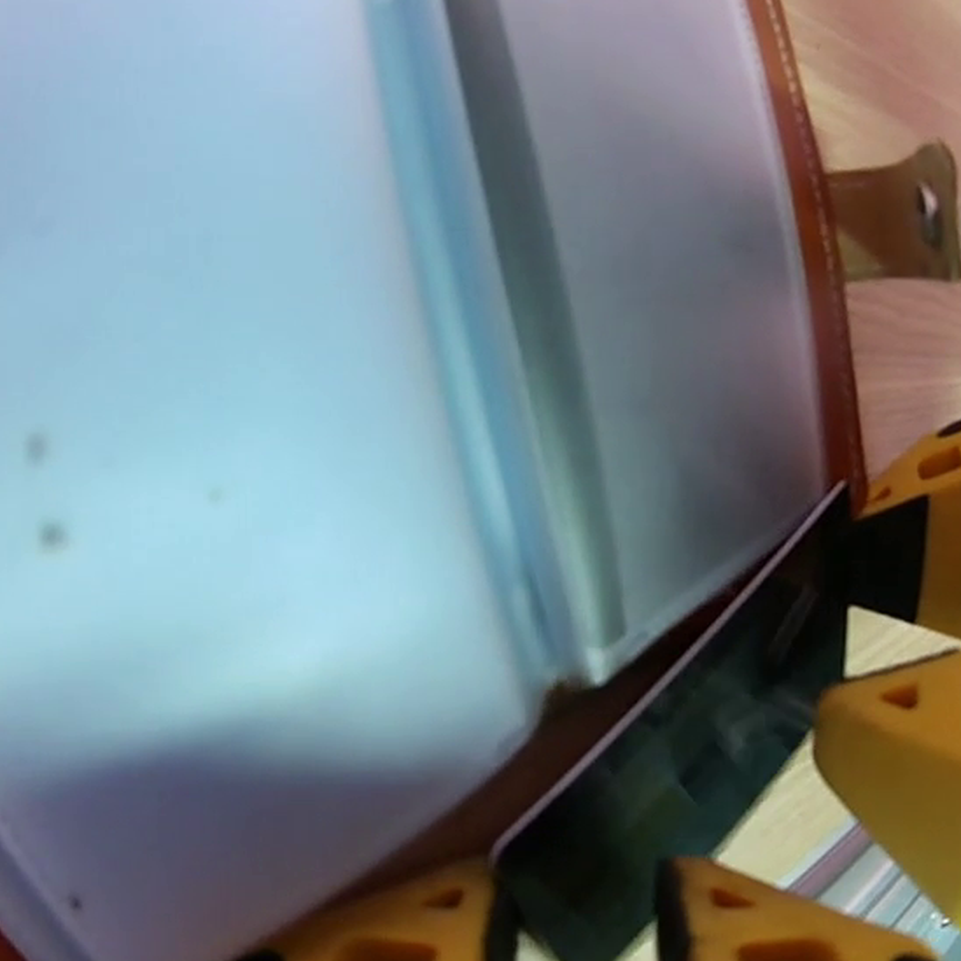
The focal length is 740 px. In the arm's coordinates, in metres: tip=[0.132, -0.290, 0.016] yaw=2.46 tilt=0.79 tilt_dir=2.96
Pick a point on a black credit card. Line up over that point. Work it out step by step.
Black credit card: pixel (676, 776)
Where the gripper would land: (577, 873)
Error right in the image ≈ 0.019 m
Error up in the image ≈ 0.009 m
Image right, in the arm's axes = (cos(yaw), sin(yaw)) = (cos(2.46), sin(2.46)) = (-0.777, 0.630)
Image up, in the arm's axes = (-sin(yaw), cos(yaw)) = (-0.630, -0.777)
Move = error right * image right + error up * image up = 0.019 * (-0.777, 0.630) + 0.009 * (-0.630, -0.777) = (-0.020, 0.005) m
Target = tip + move = (0.132, -0.290) + (-0.020, 0.005) = (0.112, -0.285) m
Length of the move = sqrt((-0.020)^2 + 0.005^2) = 0.021 m
Lined up to begin with (within 0.02 m)? 0.021 >= 0.02, so no
